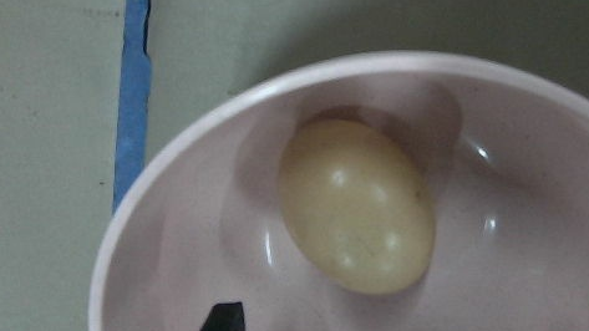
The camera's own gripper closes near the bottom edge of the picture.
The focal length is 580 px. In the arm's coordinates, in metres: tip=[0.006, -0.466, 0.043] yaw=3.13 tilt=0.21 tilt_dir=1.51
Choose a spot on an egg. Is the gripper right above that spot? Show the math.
Egg: at (359, 215)
Spot straight below the gripper: (413, 284)
Error right in the image: about -0.016 m
Error up in the image: about 0.023 m
Image right, in the arm's axes = (cos(yaw), sin(yaw)) = (cos(3.13), sin(3.13)) = (-1.000, 0.012)
Image up, in the arm's axes = (-sin(yaw), cos(yaw)) = (-0.012, -1.000)
Move = error right * image right + error up * image up = -0.016 * (-1.000, 0.012) + 0.023 * (-0.012, -1.000) = (0.016, -0.023) m
Goal = tip + move = (0.006, -0.466) + (0.016, -0.023) = (0.022, -0.489) m
Length of the move = sqrt(0.016^2 + (-0.023)^2) = 0.028 m
Lined up (within 0.02 m)? 0.028 >= 0.02, so no
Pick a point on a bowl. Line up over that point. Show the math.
Bowl: at (560, 212)
Spot straight below the gripper: (413, 284)
Error right in the image: about 0.047 m
Error up in the image: about 0.019 m
Image right, in the arm's axes = (cos(yaw), sin(yaw)) = (cos(3.13), sin(3.13)) = (-1.000, 0.012)
Image up, in the arm's axes = (-sin(yaw), cos(yaw)) = (-0.012, -1.000)
Move = error right * image right + error up * image up = 0.047 * (-1.000, 0.012) + 0.019 * (-0.012, -1.000) = (-0.047, -0.018) m
Goal = tip + move = (0.006, -0.466) + (-0.047, -0.018) = (-0.041, -0.484) m
Length of the move = sqrt((-0.047)^2 + (-0.018)^2) = 0.050 m
Lined up before the move (within 0.02 m)? 0.050 >= 0.02, so no
